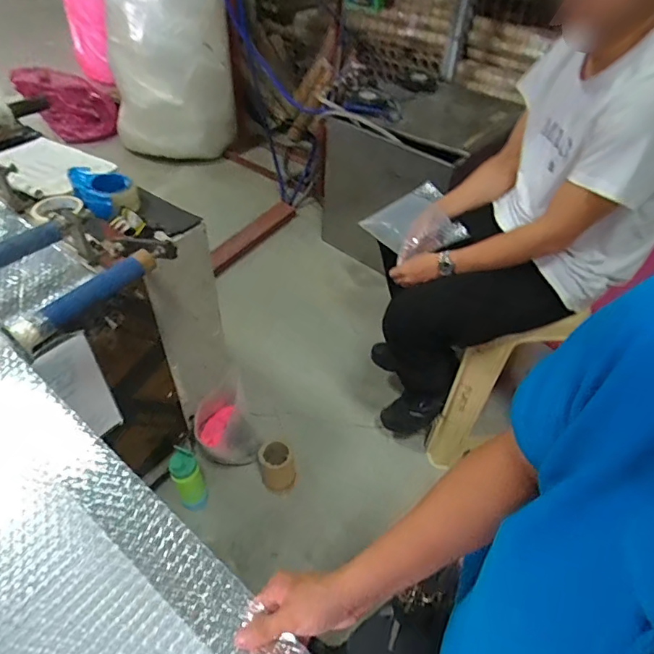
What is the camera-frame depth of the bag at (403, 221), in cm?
125.1
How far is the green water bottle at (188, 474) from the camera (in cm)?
128.5
